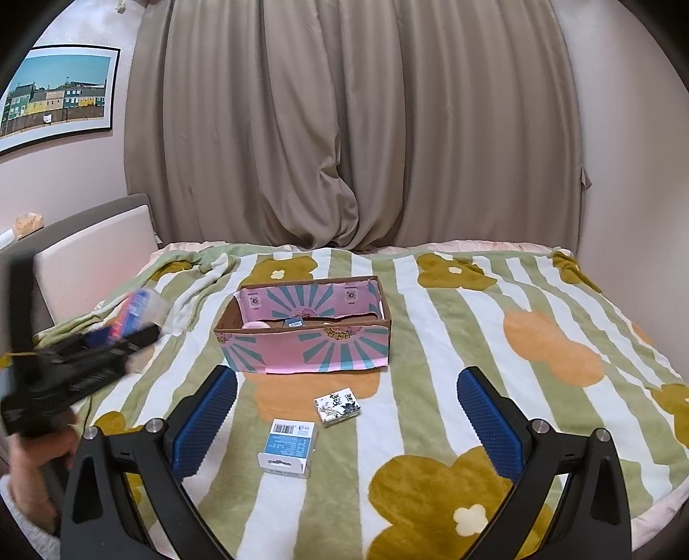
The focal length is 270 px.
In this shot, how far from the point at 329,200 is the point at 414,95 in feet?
1.642

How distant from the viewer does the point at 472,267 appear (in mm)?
771

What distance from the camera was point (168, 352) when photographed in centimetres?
48.8

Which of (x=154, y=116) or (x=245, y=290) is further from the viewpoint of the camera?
(x=154, y=116)

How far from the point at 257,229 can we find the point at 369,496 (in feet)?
3.440

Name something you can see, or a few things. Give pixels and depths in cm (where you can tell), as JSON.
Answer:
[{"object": "headboard", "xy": [90, 254]}, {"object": "pink box", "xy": [308, 346], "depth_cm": 41.2}, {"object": "striped flower blanket", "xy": [538, 353], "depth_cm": 38.3}, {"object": "floss box", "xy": [140, 308]}, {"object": "small patterned box", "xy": [338, 405], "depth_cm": 35.6}]

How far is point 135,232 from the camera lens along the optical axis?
843 millimetres

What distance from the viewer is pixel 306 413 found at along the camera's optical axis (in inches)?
14.32

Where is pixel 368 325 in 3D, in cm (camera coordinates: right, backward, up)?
(3.7, -39.6, -5.2)

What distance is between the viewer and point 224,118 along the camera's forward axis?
0.809 m

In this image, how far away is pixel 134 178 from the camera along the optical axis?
90.0cm

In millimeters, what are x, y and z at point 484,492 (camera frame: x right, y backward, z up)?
(167, -209, -241)

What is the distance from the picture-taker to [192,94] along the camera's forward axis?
2.448ft

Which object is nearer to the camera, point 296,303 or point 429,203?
point 296,303

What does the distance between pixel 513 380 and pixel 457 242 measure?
66.9 centimetres

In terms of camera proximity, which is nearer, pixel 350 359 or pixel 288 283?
pixel 350 359

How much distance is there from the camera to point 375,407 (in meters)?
0.370

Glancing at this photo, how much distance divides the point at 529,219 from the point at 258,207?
114.4cm
